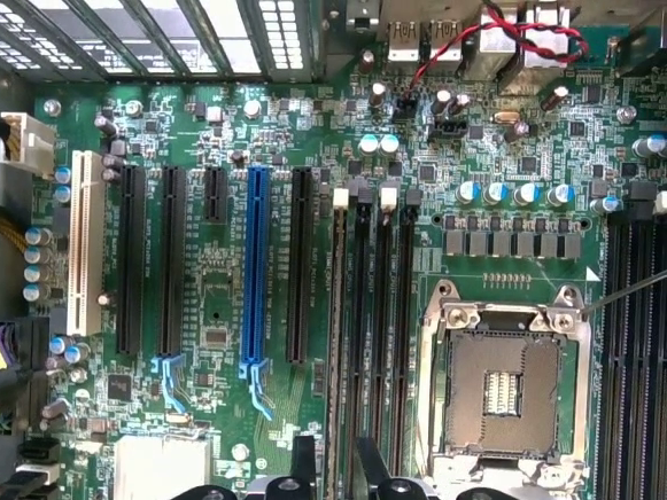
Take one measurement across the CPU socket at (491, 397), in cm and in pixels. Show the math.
Physical size ≈ 7.8 cm
Edge pixels: (418, 394), (587, 401)
Size in the image = √((587 − 418)² + (401 − 394)²) = 169 px
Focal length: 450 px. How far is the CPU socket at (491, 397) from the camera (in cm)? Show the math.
Depth = focal length × physical size / size in the image = 450 × 7.8 / 169 = 20.8 cm
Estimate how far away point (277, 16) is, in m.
0.16
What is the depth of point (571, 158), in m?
0.21
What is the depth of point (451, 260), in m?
0.21
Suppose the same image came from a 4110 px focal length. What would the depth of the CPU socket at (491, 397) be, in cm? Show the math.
Depth = focal length × physical size / size in the image = 4110 × 7.8 / 169 = 189.7 cm
